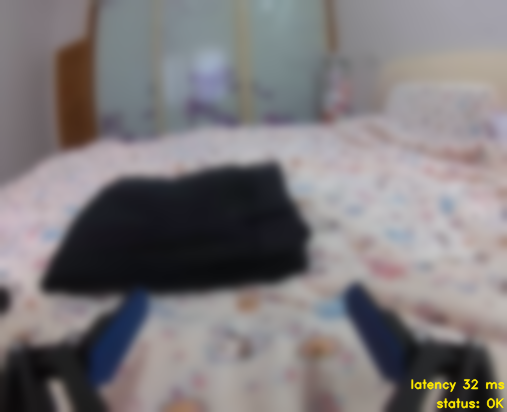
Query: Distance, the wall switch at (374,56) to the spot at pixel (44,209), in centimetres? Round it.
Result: around 201 cm
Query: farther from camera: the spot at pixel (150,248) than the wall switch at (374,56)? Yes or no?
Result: no
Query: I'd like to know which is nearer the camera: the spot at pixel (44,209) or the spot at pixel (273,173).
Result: the spot at pixel (273,173)
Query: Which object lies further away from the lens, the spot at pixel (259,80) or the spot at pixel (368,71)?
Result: the spot at pixel (259,80)
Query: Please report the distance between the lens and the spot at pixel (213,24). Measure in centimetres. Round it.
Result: around 173 cm
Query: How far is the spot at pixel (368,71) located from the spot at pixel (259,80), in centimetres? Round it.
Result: around 99 cm
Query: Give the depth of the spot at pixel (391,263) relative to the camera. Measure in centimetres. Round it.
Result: around 19 cm
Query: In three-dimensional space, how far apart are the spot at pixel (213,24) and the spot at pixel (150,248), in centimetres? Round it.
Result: around 233 cm
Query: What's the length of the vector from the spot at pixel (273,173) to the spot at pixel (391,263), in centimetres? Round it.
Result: around 19 cm
